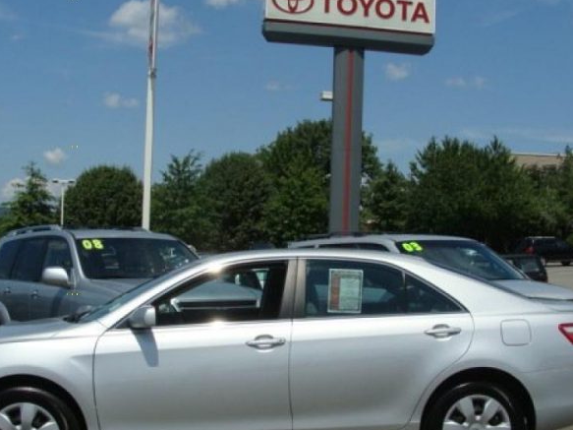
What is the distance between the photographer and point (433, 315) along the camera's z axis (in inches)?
224

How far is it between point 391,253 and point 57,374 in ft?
8.16

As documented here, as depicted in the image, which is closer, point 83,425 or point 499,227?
point 83,425

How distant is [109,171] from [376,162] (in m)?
24.5

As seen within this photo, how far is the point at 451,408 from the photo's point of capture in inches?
218

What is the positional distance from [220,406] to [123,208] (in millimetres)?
64953

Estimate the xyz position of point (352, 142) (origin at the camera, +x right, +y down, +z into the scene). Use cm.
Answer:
(202, -223, 2566)

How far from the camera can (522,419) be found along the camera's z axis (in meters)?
5.62

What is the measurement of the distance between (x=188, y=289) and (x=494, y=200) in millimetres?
50152

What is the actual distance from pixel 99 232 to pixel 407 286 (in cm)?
508

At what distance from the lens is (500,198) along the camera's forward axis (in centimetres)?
5363

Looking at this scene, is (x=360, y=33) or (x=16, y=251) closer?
(x=16, y=251)

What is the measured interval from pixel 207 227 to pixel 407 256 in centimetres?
3583

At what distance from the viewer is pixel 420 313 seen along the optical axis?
5.71 meters

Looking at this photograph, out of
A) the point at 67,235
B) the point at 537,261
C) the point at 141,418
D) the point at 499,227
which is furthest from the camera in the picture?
the point at 499,227

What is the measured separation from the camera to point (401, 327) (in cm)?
558

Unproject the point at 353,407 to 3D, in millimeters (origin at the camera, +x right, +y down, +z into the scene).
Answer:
(441, 1271, 5458)

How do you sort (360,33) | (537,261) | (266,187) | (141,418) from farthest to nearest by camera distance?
1. (266,187)
2. (360,33)
3. (537,261)
4. (141,418)

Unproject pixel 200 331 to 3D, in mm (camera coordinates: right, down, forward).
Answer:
(-570, 765, 5447)

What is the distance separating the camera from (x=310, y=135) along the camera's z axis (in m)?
74.8

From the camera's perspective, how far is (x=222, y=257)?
5823mm

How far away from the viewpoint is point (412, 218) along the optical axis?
57.0 meters

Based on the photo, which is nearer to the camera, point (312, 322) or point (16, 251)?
point (312, 322)
